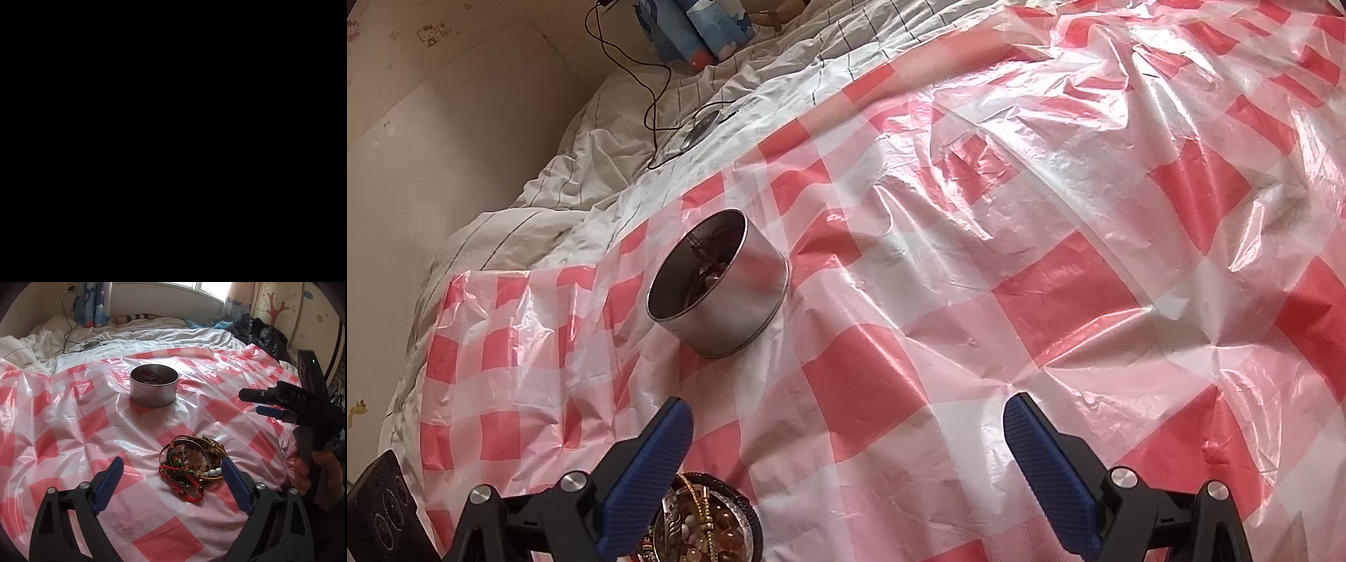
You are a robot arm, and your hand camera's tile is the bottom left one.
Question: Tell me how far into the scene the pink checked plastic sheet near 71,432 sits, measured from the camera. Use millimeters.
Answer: 178 mm.

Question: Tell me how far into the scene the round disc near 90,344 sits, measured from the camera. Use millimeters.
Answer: 473 mm.

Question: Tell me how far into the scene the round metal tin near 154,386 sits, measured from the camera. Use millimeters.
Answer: 217 mm.

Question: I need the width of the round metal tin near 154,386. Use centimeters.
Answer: 8.7 cm.

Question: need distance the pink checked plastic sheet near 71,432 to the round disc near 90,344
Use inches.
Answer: 21.2 in.

